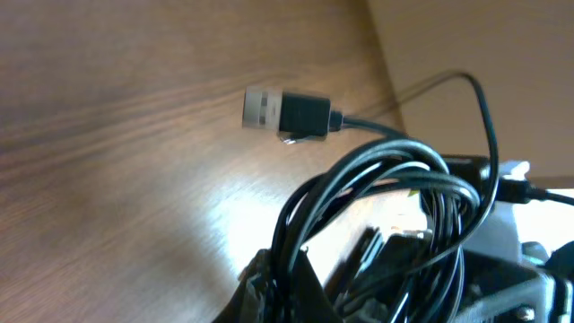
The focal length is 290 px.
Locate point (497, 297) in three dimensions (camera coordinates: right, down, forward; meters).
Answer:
(0.109, 0.070, 0.149)

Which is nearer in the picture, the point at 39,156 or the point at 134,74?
the point at 39,156

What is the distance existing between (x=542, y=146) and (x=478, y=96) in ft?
0.571

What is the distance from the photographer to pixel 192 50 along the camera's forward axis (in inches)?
12.61

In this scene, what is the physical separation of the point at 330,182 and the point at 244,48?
0.334 m

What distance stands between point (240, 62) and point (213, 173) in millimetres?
152

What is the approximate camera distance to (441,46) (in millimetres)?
670

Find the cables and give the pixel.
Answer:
(394, 206)

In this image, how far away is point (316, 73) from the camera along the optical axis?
0.504 m

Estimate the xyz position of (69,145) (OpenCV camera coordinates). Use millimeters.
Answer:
(-170, -13, 224)

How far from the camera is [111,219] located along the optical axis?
0.240 m

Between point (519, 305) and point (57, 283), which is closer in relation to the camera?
point (519, 305)

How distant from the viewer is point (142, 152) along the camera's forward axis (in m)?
0.266

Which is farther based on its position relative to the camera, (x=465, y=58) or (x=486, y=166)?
(x=465, y=58)

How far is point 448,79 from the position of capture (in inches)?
27.16

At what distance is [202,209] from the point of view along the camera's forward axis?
0.304 metres

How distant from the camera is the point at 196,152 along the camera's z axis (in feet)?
1.011

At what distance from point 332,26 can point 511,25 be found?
1.220ft
